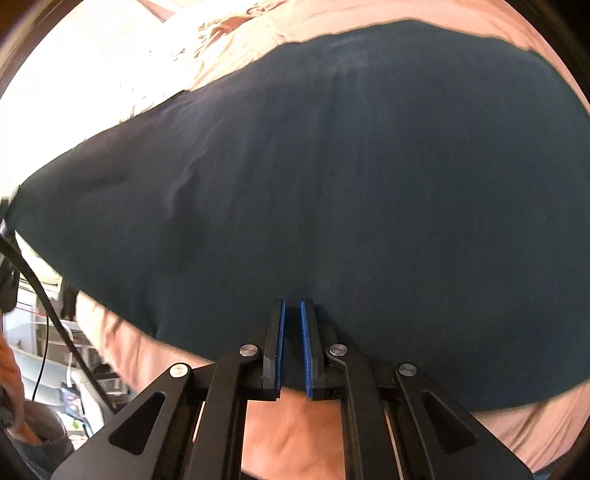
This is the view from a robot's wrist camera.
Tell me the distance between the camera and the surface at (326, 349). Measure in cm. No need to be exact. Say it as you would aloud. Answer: Nine centimetres.
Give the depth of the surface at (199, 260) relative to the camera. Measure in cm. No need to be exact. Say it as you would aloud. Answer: Sixteen centimetres.
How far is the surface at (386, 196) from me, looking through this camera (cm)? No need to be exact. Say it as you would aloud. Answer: Thirteen centimetres.
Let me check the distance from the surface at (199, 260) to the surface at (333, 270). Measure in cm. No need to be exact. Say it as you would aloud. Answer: Nine centimetres.
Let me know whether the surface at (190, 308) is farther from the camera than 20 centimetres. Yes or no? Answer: No.
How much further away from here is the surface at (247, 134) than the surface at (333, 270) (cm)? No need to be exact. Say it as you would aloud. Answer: Five centimetres.
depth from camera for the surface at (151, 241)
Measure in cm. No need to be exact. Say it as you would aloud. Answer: Seventeen centimetres.
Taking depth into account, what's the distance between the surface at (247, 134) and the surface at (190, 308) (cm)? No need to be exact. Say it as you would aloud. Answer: Fourteen centimetres.
